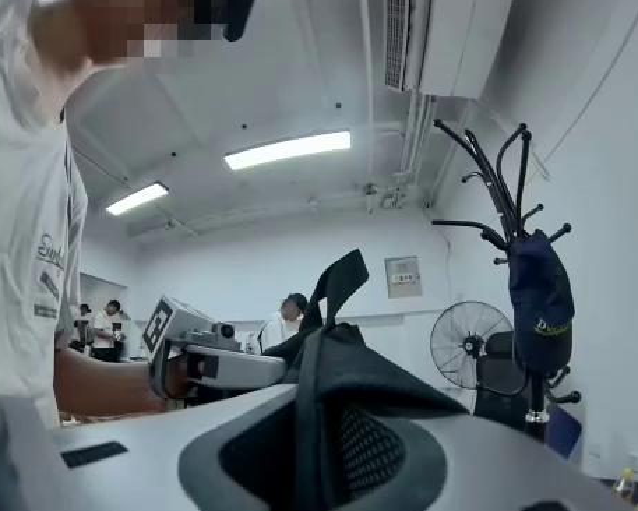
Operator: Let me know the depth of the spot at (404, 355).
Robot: 91.0 inches
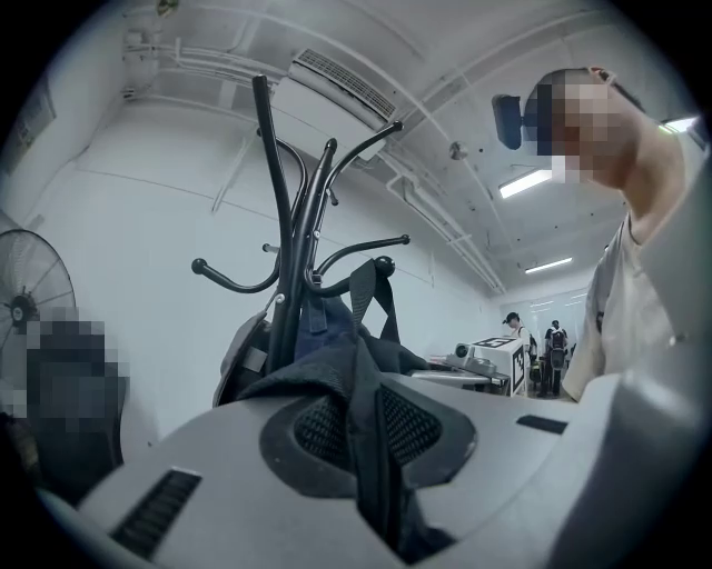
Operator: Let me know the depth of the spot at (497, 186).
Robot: 77.2 inches
